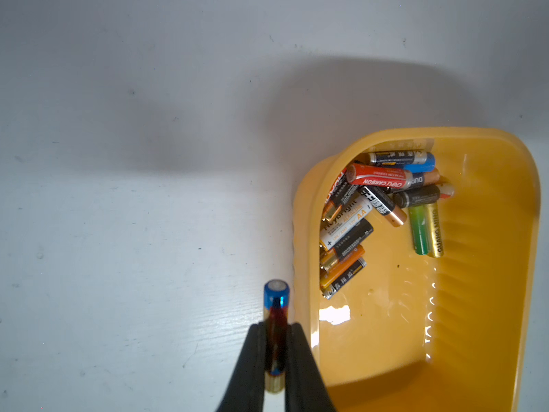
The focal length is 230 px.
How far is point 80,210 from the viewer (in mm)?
146

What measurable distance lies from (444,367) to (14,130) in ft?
1.211

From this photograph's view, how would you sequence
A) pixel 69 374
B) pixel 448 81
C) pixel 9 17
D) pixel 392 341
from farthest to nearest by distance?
pixel 392 341 → pixel 448 81 → pixel 69 374 → pixel 9 17

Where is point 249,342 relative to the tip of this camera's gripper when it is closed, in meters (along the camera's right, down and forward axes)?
(-0.010, -0.004, -0.014)

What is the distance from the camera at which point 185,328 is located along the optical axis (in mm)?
173

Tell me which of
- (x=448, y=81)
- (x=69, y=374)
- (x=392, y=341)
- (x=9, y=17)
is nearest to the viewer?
(x=9, y=17)

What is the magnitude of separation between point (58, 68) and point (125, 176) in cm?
6.5

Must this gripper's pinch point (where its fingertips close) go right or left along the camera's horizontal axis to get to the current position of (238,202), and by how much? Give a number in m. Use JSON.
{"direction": "left", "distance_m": 0.027}

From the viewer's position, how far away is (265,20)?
6.05 inches

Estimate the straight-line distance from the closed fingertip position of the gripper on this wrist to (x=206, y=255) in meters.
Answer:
0.089

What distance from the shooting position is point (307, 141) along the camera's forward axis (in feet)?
0.568

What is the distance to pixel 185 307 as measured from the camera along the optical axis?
6.70 inches

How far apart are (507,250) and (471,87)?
0.133 metres

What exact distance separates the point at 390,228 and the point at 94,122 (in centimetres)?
22.8

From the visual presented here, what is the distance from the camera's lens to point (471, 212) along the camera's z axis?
0.618ft

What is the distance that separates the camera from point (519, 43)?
0.206 meters

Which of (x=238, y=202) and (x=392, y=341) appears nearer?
(x=238, y=202)

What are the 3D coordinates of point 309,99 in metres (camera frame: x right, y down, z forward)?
(0.026, -0.073, 0.169)

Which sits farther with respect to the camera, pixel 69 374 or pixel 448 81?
pixel 448 81

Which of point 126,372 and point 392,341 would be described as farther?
point 392,341

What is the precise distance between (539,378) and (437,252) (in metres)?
0.270

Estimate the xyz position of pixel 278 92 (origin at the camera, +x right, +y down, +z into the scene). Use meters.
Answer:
(0.003, -0.075, 0.162)

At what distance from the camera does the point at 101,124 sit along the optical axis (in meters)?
0.142

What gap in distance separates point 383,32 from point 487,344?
0.243m

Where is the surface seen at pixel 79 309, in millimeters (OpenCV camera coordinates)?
(-128, 64, 154)

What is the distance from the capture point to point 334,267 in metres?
0.180

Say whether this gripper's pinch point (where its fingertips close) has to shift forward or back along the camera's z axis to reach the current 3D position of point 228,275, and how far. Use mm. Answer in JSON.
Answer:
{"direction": "forward", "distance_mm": 78}
